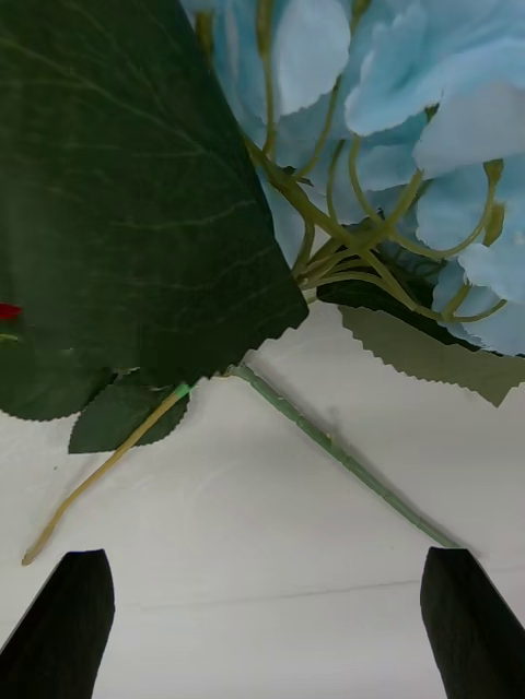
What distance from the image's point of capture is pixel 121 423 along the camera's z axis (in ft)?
0.57

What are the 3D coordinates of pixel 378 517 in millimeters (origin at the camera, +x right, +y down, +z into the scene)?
(65, 89, 228)

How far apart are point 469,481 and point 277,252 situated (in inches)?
7.28

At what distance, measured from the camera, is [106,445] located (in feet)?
0.59

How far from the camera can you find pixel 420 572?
0.824ft

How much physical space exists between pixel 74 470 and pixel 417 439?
16.5 cm

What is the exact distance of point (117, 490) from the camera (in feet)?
0.70

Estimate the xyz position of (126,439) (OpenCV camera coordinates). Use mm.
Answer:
(-55, 37, 180)

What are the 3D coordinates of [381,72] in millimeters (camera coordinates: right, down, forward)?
(21, -46, 70)

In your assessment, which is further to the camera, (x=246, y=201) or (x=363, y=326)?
(x=363, y=326)

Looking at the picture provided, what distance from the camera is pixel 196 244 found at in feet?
0.25

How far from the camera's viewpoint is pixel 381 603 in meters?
0.26

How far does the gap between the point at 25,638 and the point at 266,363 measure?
0.12 metres

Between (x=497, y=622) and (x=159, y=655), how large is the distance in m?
0.28

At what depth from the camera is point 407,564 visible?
0.810 ft

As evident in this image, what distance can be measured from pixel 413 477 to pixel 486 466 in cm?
3.7

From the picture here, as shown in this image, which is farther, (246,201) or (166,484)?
(166,484)

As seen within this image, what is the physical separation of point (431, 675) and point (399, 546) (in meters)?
0.15

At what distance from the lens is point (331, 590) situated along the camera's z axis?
0.26 m

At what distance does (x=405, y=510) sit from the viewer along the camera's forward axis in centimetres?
22.4
